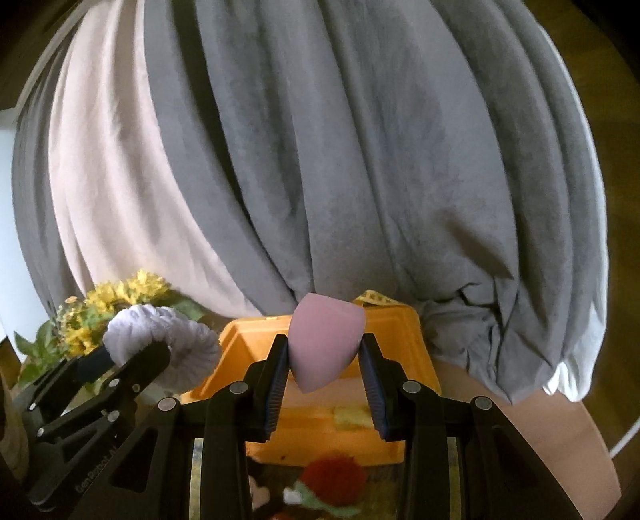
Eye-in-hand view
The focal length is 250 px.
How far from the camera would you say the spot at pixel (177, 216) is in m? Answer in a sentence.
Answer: The spot at pixel (177, 216) has a depth from the camera of 0.434 m.
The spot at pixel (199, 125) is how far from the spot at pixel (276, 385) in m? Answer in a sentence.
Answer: The distance separating the spot at pixel (276, 385) and the spot at pixel (199, 125) is roughly 0.371 m.
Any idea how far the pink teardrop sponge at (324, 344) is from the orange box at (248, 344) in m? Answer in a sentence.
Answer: The distance of the pink teardrop sponge at (324, 344) from the orange box at (248, 344) is about 0.331 m.
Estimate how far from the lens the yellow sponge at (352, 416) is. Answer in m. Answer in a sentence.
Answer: The yellow sponge at (352, 416) sits 0.189 m from the camera.
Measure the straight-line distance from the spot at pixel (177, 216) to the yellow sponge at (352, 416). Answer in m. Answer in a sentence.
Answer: As the crow flies, the spot at pixel (177, 216) to the yellow sponge at (352, 416) is 0.475 m.
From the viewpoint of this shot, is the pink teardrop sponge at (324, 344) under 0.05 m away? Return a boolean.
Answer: False
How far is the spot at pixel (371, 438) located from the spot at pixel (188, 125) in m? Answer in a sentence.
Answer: The actual distance between the spot at pixel (371, 438) and the spot at pixel (188, 125) is close to 0.492 m.
